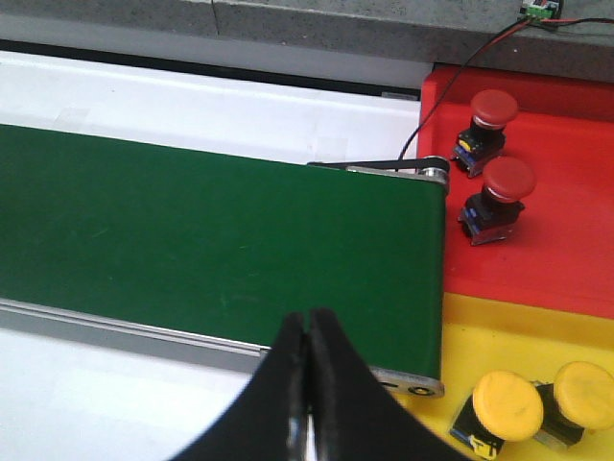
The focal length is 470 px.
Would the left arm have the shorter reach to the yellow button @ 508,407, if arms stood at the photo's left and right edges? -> No
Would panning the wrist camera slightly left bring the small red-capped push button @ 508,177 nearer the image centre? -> No
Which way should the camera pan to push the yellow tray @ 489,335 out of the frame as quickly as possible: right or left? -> Left
